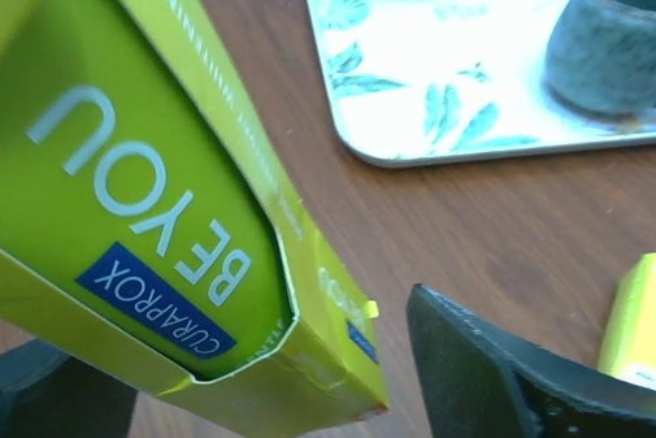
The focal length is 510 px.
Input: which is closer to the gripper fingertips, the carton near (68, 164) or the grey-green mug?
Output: the carton
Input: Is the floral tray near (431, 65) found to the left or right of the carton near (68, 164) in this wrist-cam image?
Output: right
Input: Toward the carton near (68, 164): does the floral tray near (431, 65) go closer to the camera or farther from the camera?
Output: closer
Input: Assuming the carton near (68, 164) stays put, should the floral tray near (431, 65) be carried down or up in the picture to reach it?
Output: down
